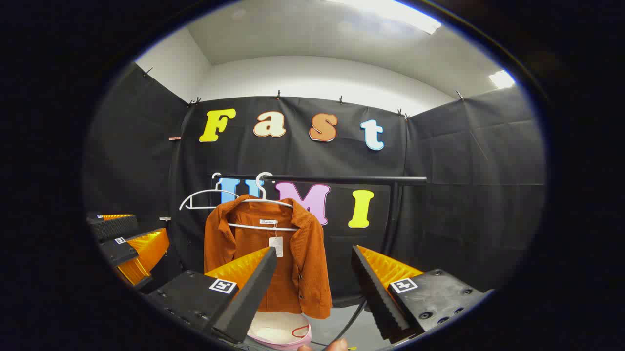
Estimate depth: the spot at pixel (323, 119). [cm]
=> about 106.6 cm
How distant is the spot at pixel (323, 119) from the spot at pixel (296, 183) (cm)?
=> about 56.7 cm
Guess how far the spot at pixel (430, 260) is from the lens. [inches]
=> about 26.4 in
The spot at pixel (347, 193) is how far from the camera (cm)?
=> about 101.7 cm
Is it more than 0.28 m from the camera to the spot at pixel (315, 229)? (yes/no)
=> yes
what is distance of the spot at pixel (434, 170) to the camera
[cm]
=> about 84.2 cm
